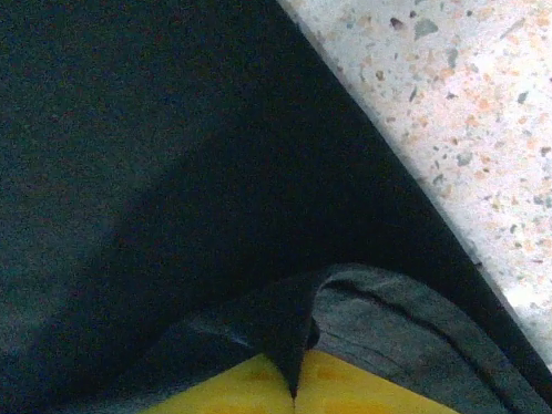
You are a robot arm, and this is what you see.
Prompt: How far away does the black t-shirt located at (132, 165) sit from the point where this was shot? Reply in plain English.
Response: I'd estimate 135 millimetres.

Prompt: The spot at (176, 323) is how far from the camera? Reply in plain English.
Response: The spot at (176, 323) sits about 154 millimetres away.

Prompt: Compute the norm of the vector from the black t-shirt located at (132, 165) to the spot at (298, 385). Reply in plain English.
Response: Around 90 millimetres, point to point.

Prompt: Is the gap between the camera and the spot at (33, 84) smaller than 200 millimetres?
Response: yes

